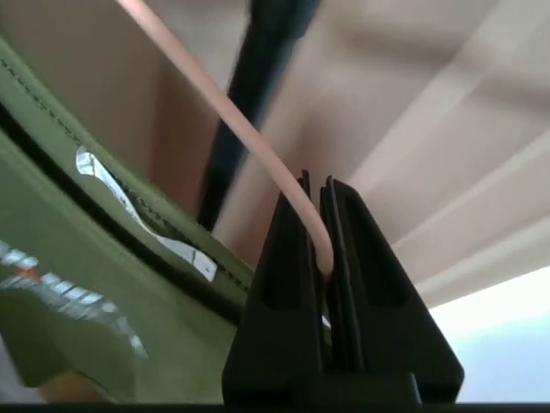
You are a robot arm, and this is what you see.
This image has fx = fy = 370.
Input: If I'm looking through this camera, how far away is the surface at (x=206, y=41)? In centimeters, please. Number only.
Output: 35.0
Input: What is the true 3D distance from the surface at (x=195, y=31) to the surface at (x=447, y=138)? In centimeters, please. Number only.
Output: 32.7
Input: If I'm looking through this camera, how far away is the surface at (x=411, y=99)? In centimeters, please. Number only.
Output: 40.5
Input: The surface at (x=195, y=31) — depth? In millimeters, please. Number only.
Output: 344
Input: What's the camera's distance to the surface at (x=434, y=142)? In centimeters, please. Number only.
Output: 47.2
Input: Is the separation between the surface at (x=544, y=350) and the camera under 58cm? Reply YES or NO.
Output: NO
